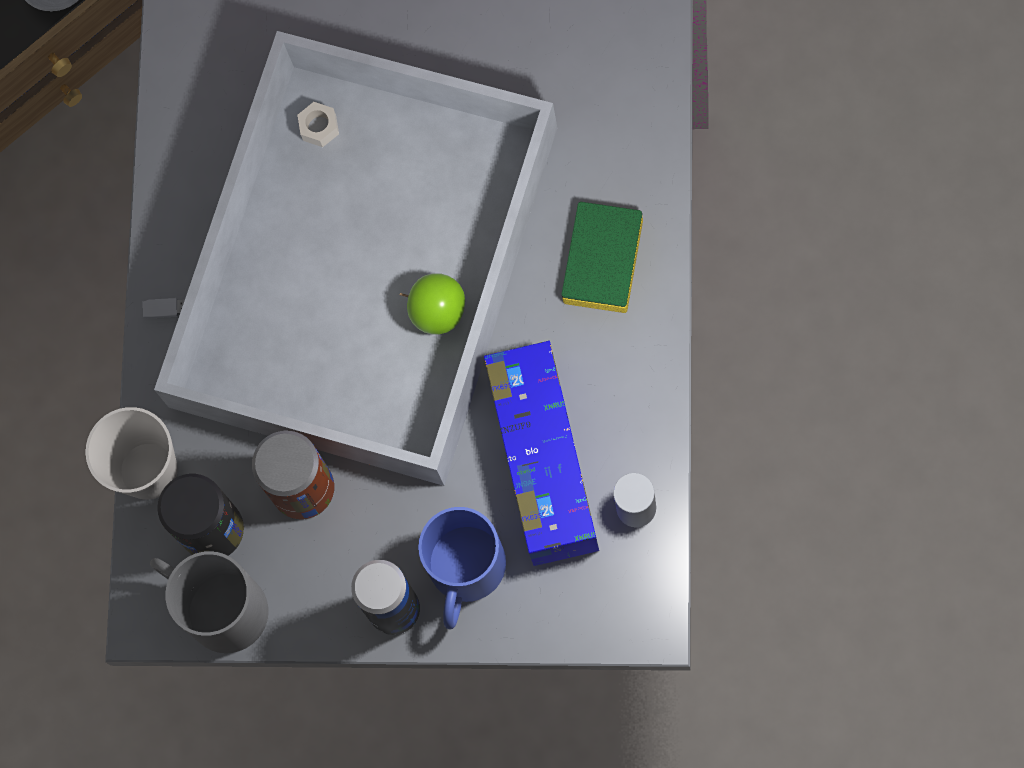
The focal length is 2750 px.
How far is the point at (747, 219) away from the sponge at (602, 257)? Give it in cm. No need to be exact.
roughly 105 cm
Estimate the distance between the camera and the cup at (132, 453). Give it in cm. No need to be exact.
Approximately 283 cm.
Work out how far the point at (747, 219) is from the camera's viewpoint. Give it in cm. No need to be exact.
Close to 383 cm.
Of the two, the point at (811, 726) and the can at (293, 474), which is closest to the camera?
The can at (293, 474), I think.
